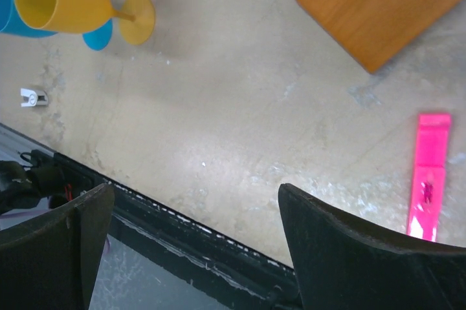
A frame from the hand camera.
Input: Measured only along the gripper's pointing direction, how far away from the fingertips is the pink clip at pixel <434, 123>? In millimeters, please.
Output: 120 mm
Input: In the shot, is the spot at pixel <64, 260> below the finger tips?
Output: yes
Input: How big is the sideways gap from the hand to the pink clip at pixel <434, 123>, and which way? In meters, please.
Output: 0.237 m right
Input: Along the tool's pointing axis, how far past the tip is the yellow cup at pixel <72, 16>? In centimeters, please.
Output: 24.4 cm
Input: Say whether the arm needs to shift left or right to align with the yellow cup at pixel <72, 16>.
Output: left
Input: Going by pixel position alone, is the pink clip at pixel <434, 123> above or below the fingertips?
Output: above
